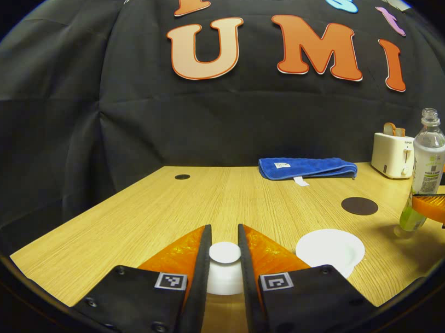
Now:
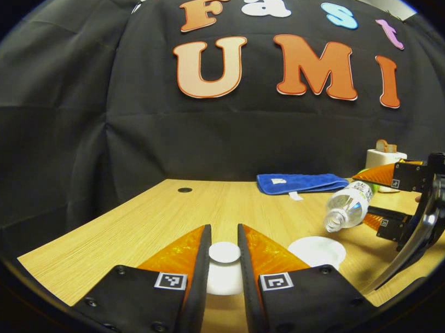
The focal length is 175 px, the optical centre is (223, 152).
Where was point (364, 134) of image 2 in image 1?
[371, 117]
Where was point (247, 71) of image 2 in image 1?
[244, 51]
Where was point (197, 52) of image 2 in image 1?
[192, 34]
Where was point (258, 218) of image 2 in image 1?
[261, 207]
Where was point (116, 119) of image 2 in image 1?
[109, 106]
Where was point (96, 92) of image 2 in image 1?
[88, 80]
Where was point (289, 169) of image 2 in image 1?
[293, 152]
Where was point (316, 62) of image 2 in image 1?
[318, 42]
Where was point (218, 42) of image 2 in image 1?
[213, 24]
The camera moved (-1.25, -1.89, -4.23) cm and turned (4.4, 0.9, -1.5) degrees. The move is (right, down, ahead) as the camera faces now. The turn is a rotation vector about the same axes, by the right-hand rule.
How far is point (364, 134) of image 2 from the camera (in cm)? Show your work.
In image 1: (371, 117)
Lens distortion: too large to triangulate
Depth by eye ≈ 57.1 cm
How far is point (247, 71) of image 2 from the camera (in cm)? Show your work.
In image 1: (244, 51)
Lens distortion: too large to triangulate
Depth by eye ≈ 62.5 cm
